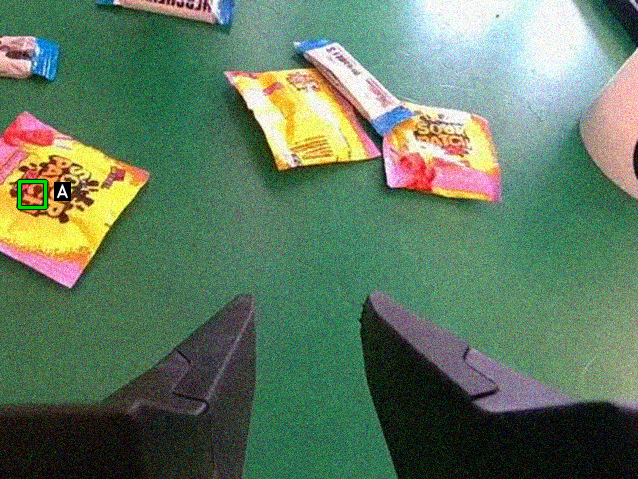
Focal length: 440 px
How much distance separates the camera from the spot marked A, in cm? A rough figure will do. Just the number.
22
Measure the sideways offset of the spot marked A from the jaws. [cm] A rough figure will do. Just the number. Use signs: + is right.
-13
